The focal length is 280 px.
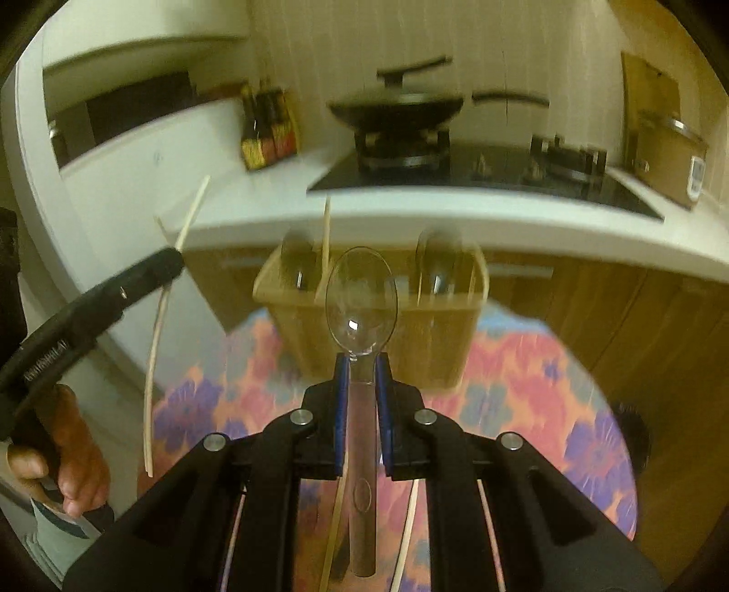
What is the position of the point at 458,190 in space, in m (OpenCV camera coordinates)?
(0.151, -0.169, 0.406)

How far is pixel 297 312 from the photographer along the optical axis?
0.226m

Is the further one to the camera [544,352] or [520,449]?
[544,352]

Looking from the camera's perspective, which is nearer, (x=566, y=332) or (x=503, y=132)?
(x=566, y=332)

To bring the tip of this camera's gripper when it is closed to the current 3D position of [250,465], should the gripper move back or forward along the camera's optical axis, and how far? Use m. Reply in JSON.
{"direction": "back", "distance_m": 0.066}

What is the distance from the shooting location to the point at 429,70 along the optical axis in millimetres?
631

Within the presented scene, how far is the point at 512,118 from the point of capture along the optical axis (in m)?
0.658

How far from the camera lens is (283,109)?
0.721 meters

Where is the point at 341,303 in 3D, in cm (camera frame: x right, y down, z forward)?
(-1.1, 0.3, 14.1)

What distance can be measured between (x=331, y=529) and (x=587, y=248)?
48.0 cm

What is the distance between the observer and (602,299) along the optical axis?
38.0cm

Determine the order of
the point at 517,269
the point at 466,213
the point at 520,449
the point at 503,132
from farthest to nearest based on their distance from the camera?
the point at 503,132 → the point at 517,269 → the point at 466,213 → the point at 520,449

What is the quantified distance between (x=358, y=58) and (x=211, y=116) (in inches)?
18.91

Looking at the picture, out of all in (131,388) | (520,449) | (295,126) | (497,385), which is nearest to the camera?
(520,449)

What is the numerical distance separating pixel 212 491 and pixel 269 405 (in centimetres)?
27.4

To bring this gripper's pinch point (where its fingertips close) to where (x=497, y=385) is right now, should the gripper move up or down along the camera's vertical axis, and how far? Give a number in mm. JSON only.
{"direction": "down", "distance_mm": 64}

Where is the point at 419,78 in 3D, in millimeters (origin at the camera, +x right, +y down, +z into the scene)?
(172, -668, 656)

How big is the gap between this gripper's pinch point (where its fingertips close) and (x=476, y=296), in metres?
0.106

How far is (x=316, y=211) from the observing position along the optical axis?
1.354ft

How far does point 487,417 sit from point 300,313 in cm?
21.6

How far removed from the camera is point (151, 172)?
1.468ft

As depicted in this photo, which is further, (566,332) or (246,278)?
(246,278)

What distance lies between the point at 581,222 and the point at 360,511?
425 millimetres

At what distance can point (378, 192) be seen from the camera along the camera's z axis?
0.434 metres

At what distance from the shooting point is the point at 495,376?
0.285 meters

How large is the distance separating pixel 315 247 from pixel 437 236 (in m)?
0.113

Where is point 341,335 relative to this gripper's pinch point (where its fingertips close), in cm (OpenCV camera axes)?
(-1.2, -1.7, 0.5)
